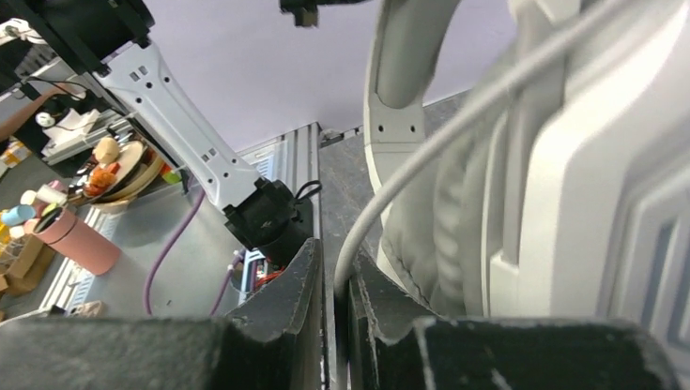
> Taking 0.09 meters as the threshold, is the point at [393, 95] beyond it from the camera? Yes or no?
yes
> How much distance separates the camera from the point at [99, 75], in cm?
Its depth is about 38.2 centimeters.
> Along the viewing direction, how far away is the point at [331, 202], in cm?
I'd estimate 64.1 centimeters.
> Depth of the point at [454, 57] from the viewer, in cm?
The point at [454, 57] sits about 73.3 centimeters away.
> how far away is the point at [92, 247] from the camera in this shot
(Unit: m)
It's roughly 0.716 meters from the lens.
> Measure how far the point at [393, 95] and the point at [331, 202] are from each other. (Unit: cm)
About 41.9 centimeters, straight-line.
